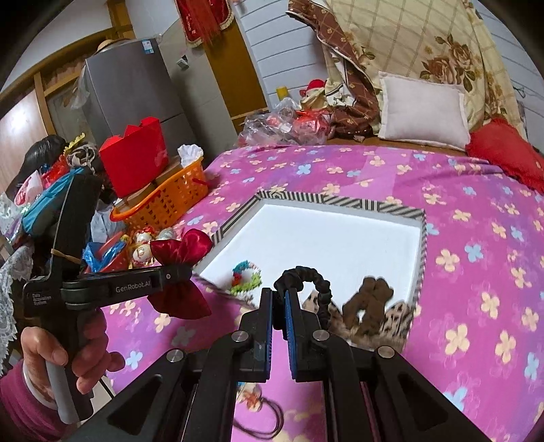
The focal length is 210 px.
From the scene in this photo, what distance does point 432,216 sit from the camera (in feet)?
0.953

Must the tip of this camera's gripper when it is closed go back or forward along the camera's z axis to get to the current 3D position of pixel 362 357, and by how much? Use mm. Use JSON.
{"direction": "back", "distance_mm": 64}

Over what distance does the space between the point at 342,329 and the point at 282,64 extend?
4.235 ft

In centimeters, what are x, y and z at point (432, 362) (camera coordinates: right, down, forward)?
(16.6, 12.6, 14.4)

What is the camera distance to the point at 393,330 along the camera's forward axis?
16.4 centimetres

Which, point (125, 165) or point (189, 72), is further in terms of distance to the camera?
point (189, 72)

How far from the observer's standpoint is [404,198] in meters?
0.347

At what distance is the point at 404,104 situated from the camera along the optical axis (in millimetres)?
600

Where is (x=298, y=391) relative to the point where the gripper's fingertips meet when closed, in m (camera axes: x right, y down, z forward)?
(0.024, 0.118, 0.046)

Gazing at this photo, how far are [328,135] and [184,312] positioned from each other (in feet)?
2.800

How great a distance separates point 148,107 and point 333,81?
109.2 centimetres

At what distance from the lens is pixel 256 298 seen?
0.912 ft

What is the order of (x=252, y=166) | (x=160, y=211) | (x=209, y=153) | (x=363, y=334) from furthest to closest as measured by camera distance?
(x=209, y=153)
(x=252, y=166)
(x=160, y=211)
(x=363, y=334)

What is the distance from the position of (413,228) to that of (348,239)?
0.370 ft

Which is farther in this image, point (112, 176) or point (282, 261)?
point (112, 176)

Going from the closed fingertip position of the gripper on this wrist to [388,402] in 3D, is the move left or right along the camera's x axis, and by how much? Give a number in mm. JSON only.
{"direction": "right", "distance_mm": 32}

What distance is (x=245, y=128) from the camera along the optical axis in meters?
0.817

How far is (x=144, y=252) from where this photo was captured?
0.417 meters

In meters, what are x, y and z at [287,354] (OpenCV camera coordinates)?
(0.015, 0.127, 0.212)

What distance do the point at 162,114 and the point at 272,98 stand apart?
0.716 metres

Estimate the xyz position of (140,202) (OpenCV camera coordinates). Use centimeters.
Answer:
(-32.5, -9.7, 43.3)

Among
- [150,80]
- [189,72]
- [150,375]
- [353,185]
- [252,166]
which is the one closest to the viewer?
[150,375]

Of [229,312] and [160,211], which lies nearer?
[229,312]

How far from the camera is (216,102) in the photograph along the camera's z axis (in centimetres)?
125.4

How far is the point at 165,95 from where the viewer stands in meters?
1.014

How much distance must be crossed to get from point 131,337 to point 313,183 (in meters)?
0.511

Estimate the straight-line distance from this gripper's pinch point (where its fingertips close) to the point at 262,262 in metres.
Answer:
0.200
